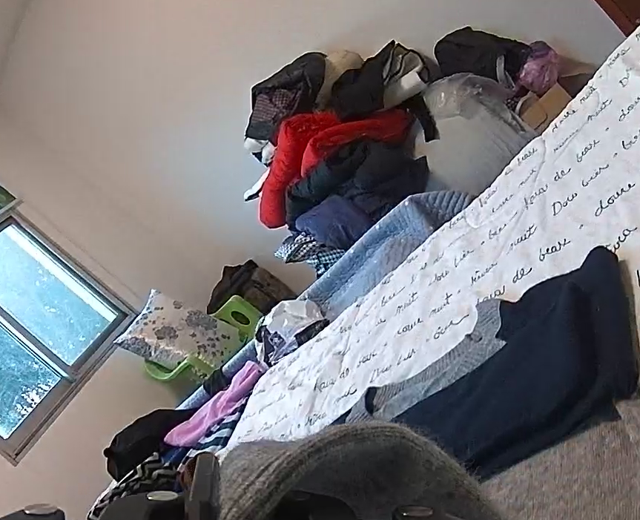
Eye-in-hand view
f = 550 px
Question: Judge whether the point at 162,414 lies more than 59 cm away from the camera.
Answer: Yep.

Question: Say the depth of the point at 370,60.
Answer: 232 cm.

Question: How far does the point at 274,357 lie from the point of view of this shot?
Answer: 129 cm.

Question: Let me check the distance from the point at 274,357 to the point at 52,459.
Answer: 157 cm.

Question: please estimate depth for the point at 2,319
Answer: 246 cm.

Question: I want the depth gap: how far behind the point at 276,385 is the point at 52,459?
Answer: 121 cm.

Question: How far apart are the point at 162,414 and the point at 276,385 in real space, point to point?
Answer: 62 cm.

